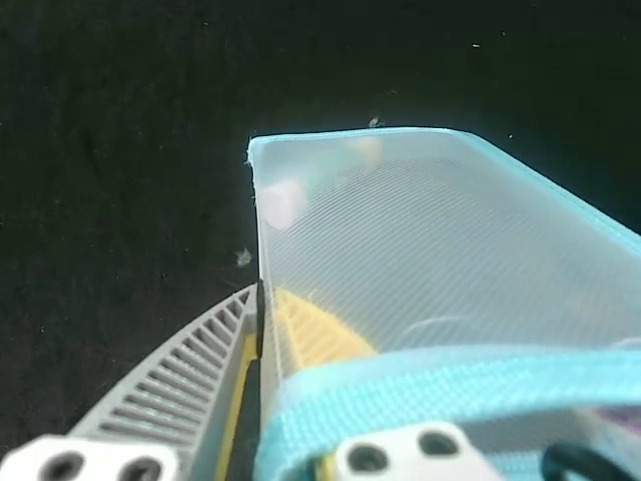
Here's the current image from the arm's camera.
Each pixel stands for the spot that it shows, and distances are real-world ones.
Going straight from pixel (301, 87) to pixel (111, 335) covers 0.18 meters.
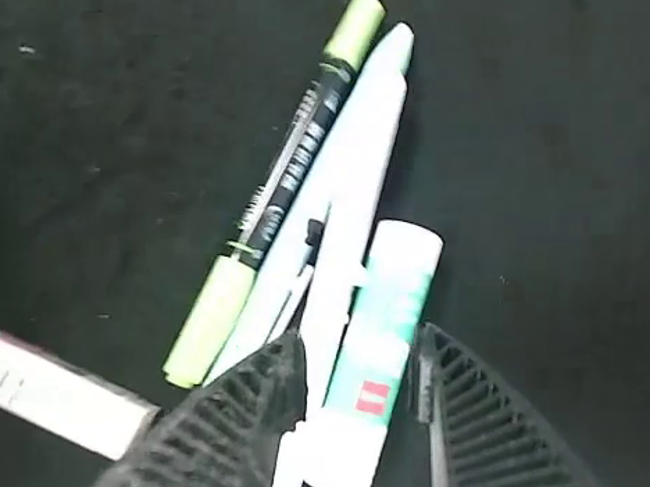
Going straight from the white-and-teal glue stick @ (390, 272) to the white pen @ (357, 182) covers 0.03 meters.
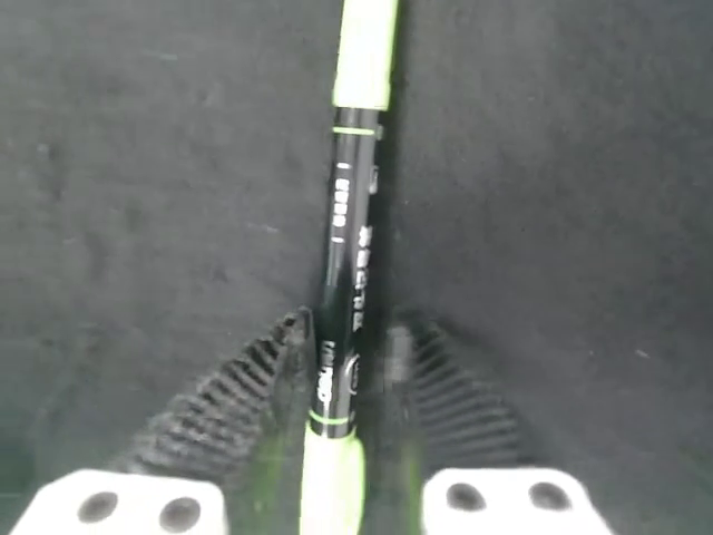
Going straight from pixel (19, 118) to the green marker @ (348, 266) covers 0.08 meters.
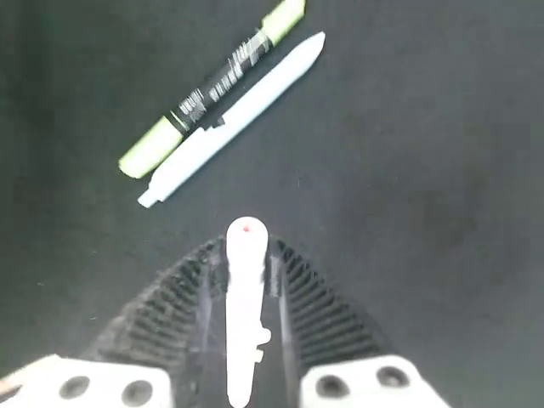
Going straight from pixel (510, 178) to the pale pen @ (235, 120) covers 0.19 meters.
